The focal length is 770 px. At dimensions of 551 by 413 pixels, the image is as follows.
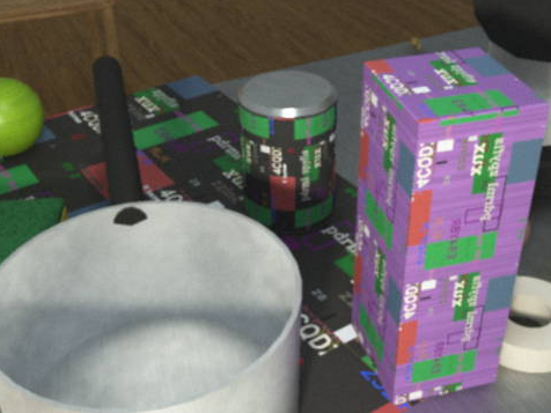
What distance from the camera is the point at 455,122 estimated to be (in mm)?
361

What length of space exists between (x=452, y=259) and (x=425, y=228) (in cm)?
3.0

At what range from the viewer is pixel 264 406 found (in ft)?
1.255

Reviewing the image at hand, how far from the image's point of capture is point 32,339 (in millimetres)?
464

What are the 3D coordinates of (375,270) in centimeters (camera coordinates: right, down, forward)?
(5.9, 3.7, 45.2)

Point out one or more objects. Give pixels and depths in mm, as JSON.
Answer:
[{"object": "pot", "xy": [145, 336], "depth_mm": 511}, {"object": "can", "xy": [288, 150], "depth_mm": 561}]

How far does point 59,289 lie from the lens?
475 millimetres

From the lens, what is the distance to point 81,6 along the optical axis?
6.210 ft

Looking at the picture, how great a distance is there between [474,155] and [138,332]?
10.13 inches

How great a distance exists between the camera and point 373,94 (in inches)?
16.07

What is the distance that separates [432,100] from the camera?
14.73 inches

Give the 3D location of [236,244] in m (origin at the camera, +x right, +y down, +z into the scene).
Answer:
(-0.024, 0.024, 0.476)

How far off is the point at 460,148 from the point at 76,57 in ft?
8.460

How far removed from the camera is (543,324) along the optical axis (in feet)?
1.692
